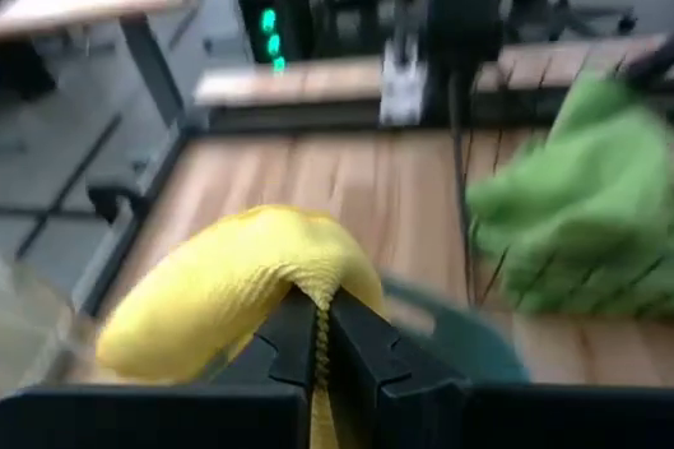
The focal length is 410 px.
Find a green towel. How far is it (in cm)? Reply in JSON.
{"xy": [577, 209], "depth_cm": 29.5}
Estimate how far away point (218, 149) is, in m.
0.604
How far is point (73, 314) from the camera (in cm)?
27.7
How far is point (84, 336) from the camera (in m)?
0.283
